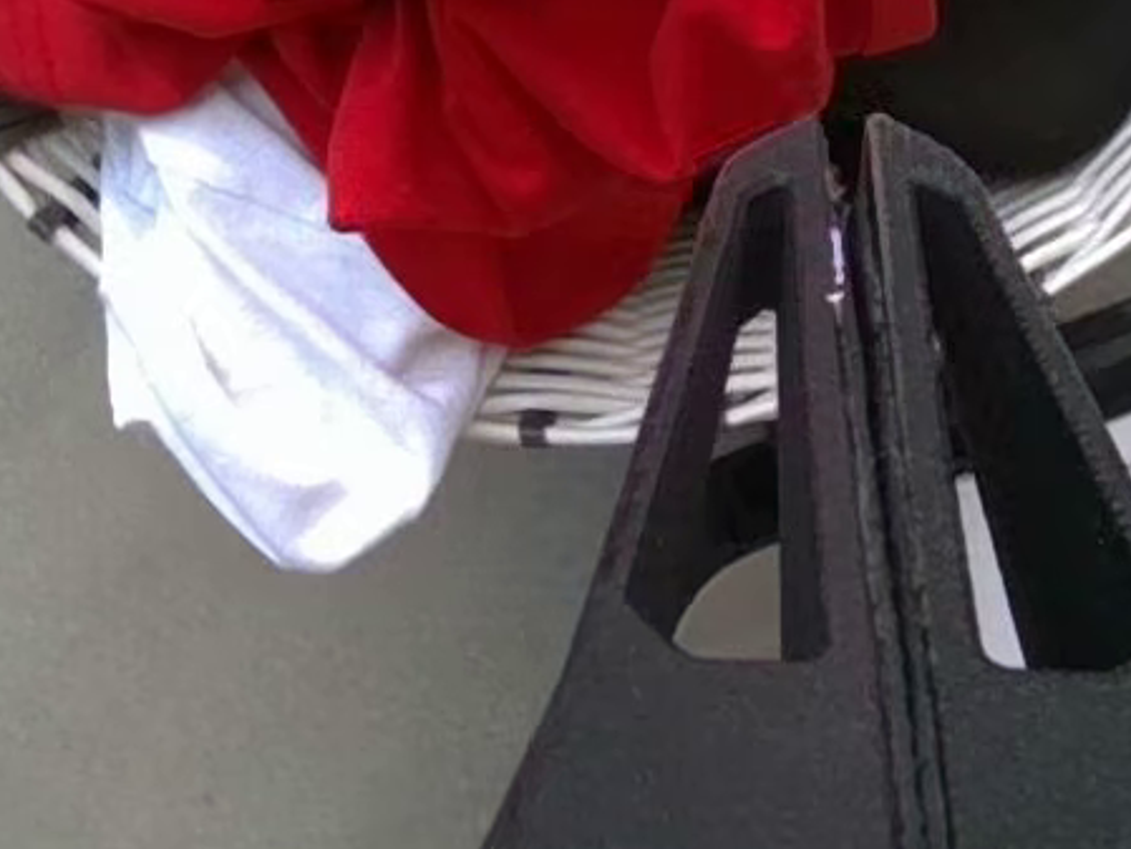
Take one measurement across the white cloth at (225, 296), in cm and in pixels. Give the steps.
Physical size ~ 10.2 cm
Edge pixels: (100, 161), (420, 507)
Size in pixels = sqrt((420 - 100)**2 + (507 - 161)**2) = 471 px
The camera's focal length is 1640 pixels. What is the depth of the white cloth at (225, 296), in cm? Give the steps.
Distance = focal length * physical size / size in pixels = 1640 * 10.2 / 471 = 35.5 cm
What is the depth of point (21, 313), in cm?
68.3
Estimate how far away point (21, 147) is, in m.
0.359
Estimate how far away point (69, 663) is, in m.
0.726
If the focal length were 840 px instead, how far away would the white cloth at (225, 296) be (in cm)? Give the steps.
Distance = focal length * physical size / size in pixels = 840 * 10.2 / 471 = 18.2 cm
